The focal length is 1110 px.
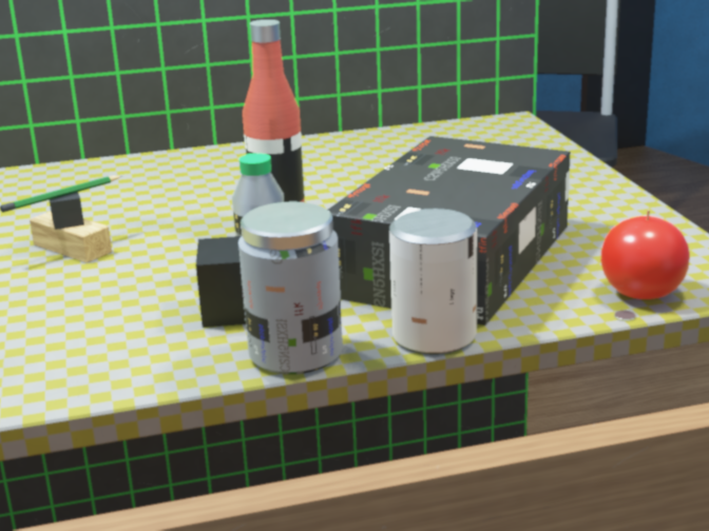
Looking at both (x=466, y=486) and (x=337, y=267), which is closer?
(x=466, y=486)

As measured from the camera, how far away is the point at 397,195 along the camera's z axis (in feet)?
3.501

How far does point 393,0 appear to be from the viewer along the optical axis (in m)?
1.512

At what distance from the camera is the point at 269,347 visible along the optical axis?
920 mm

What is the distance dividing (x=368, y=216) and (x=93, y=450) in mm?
827

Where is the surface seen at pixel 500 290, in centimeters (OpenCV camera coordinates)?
(13.6, 2.3, 102.3)

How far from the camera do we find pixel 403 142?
1509 millimetres

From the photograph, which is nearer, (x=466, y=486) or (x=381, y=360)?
(x=466, y=486)

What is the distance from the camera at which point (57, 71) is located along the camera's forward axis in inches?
56.72

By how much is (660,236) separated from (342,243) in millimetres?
293

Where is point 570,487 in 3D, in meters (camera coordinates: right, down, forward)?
(0.108, 0.111, 0.551)

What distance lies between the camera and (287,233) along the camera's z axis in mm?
880

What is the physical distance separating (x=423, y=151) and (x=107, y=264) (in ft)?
1.166

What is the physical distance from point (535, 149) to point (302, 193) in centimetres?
25.6

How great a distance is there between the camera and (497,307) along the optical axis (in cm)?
102.2

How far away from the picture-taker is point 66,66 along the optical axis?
1.442m

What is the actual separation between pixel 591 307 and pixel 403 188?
0.710 feet

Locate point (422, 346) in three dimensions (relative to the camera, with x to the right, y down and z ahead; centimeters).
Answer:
(5.8, 6.9, 94.7)

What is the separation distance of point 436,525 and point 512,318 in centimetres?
48.9

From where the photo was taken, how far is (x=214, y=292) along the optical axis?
100.6 cm
